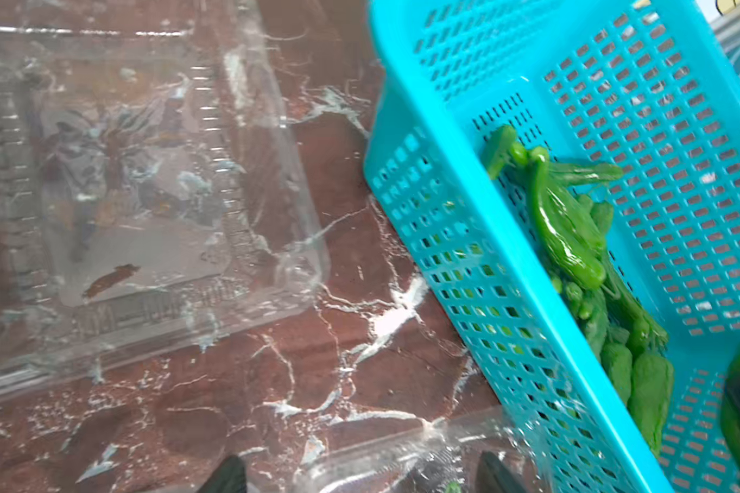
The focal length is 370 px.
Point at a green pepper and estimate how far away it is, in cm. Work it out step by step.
Pixel: (571, 254)
Endpoints: (531, 178), (591, 289)
Size in the image = √((591 - 531)² + (289 - 178)²) = 126 px
True size ≈ 8.3 cm
Depth = focal length × true size / size in the image = 370 × 8.3 / 126 = 24.4 cm
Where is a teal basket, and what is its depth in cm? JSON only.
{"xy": [553, 35], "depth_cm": 29.1}
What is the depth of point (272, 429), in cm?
18.5
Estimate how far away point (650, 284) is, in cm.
33.1
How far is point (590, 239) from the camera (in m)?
0.261
